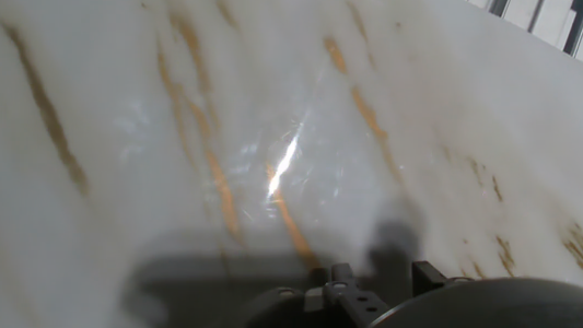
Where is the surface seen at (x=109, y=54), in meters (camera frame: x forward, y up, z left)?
(0.237, 0.052, 0.086)

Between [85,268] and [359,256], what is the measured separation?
0.127 m

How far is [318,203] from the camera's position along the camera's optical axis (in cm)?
24.1

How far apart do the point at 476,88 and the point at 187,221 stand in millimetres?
161

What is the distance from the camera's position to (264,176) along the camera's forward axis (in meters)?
0.239

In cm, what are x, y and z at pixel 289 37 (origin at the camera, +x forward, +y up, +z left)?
(24.8, 6.4, 0.1)

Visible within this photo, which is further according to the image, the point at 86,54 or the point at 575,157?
the point at 575,157

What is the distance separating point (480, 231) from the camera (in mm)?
249

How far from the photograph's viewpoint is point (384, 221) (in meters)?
0.244

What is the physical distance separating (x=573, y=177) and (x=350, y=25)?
0.462ft

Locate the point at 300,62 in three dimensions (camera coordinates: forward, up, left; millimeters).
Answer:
(248, 51, -4)

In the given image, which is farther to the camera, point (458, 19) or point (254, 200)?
point (458, 19)

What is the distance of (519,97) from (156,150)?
0.614 ft

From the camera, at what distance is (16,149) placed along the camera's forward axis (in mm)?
228

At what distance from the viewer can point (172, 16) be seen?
0.243 metres

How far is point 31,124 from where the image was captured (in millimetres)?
230

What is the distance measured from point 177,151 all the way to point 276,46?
7.1 centimetres

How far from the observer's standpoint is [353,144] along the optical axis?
24.6 cm

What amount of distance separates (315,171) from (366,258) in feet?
0.162

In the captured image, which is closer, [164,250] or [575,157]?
[164,250]

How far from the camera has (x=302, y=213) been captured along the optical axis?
0.240 metres
